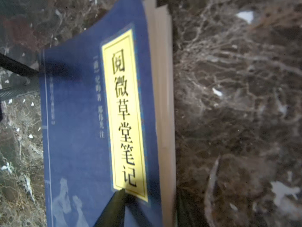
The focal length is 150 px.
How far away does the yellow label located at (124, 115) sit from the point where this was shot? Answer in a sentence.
The camera sees the yellow label located at (124, 115) at a depth of 0.092 m.

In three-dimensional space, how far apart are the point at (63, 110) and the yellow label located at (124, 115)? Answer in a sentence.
The straight-line distance between the point at (63, 110) and the yellow label located at (124, 115) is 0.073 m.

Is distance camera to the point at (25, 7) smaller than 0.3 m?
Yes

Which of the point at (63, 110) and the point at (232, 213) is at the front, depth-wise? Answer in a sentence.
In this photo, of the point at (63, 110) and the point at (232, 213), the one closer to the camera is the point at (232, 213).

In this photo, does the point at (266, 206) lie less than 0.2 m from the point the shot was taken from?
Yes

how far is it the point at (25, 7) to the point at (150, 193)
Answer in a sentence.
The vector from the point at (25, 7) to the point at (150, 193) has a length of 0.217 m.

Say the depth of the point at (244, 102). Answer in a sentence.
In camera coordinates, the point at (244, 102) has a depth of 0.082 m.

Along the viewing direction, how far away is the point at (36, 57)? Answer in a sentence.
The point at (36, 57) is at a depth of 0.154 m.

